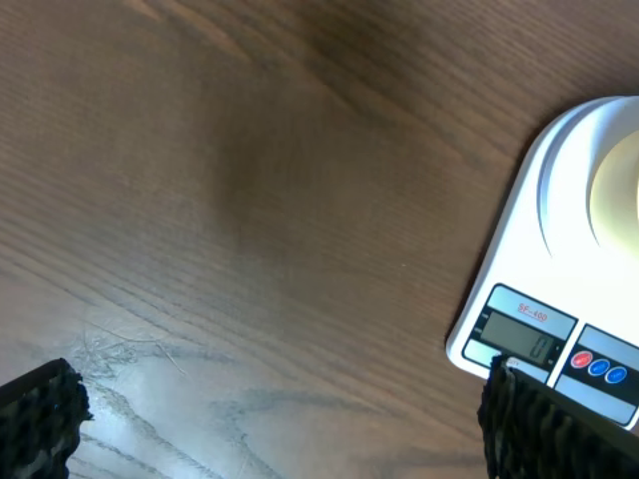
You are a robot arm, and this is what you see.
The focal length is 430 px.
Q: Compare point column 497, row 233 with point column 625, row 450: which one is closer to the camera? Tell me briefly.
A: Point column 625, row 450 is closer to the camera.
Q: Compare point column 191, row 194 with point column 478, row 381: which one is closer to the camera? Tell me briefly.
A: Point column 191, row 194 is closer to the camera.
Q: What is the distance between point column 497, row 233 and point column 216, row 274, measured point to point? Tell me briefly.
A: About 189 mm, straight-line.
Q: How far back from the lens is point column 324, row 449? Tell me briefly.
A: Its depth is about 286 mm.
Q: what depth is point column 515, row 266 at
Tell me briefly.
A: 293 mm or so.
